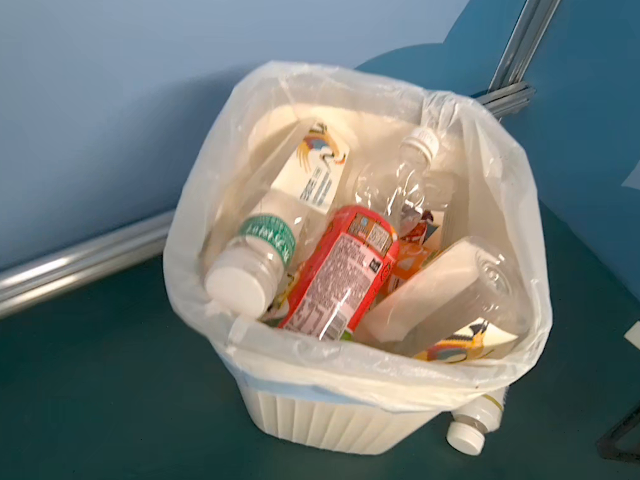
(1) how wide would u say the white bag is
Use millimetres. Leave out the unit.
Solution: 248
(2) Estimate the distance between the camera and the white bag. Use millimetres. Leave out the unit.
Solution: 345
